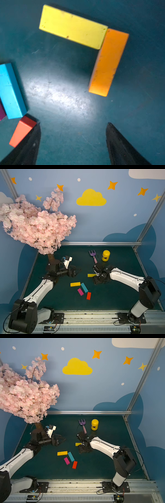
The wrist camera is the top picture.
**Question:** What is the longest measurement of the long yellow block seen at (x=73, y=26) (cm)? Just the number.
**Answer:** 9

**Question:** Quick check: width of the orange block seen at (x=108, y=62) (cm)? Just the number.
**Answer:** 3

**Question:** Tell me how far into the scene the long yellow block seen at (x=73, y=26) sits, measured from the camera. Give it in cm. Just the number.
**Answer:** 13

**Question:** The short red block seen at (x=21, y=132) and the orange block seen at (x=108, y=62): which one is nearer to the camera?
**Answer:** orange block

